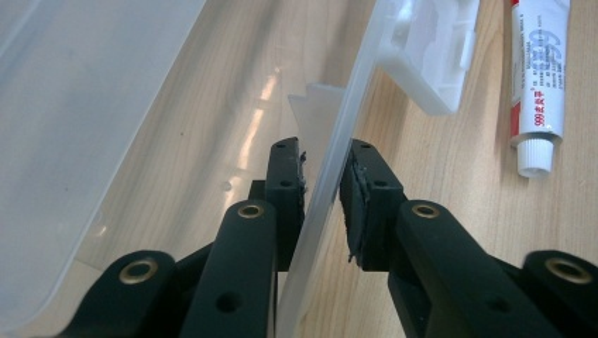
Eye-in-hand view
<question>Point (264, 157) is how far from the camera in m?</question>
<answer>~0.193 m.</answer>
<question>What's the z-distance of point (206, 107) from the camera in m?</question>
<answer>~0.211 m.</answer>
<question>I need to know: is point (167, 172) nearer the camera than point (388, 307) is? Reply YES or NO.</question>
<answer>NO.</answer>
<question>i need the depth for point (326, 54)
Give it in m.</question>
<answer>~0.211 m.</answer>
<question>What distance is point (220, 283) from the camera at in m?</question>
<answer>~0.055 m.</answer>
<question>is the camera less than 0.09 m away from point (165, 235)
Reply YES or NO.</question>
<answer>NO.</answer>
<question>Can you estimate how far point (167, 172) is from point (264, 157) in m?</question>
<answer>~0.065 m.</answer>
